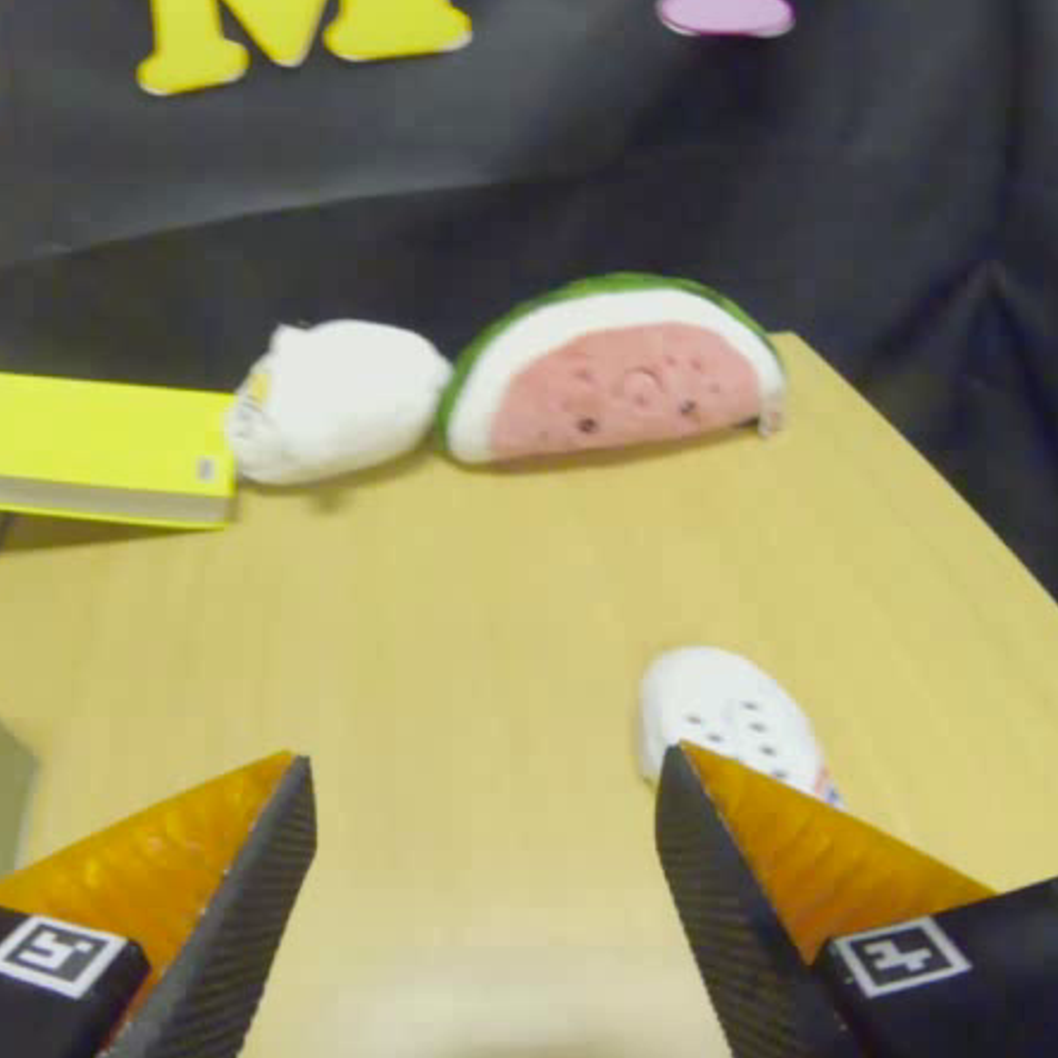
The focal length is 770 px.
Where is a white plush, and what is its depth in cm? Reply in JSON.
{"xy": [337, 396], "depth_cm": 59.4}
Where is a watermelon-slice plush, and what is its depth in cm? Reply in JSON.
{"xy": [611, 372], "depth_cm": 61.1}
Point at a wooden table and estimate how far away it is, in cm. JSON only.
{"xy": [427, 623], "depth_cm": 49.6}
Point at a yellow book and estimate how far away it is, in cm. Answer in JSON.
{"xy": [86, 451], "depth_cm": 56.1}
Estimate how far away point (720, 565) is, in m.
0.51
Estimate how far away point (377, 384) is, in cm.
60.7
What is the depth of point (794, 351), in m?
0.77
